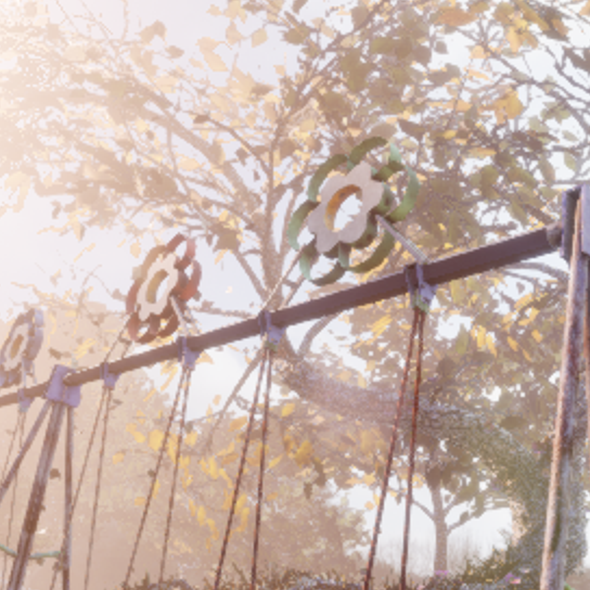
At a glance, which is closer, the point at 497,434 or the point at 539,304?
the point at 497,434

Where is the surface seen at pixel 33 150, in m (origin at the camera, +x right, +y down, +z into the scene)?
(-12.21, -6.64, 31.29)

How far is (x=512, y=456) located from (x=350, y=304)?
16945 mm

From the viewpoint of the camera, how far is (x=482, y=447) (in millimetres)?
20351

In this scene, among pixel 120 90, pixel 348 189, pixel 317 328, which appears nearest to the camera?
pixel 348 189

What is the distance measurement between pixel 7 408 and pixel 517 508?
54.4 meters

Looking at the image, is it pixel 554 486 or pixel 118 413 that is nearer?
pixel 554 486

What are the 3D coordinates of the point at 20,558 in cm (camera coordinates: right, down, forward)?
(-292, 280, 700)

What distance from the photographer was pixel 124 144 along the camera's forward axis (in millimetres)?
19016

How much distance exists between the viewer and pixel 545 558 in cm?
282

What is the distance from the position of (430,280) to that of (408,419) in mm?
16301

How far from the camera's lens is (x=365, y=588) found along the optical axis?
3.65 metres

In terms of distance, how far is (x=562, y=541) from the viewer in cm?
284

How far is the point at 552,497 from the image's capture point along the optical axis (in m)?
2.96

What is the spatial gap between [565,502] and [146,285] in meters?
5.10

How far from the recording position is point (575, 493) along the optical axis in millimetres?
19483

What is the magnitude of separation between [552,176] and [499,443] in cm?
760

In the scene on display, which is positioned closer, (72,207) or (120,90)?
(120,90)

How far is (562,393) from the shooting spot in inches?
127

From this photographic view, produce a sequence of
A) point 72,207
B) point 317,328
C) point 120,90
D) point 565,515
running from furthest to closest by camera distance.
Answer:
point 72,207
point 317,328
point 120,90
point 565,515

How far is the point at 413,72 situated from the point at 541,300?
1064 cm

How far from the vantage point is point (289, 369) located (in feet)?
71.7

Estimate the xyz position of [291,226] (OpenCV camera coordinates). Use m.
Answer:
(-0.06, -0.55, 5.76)
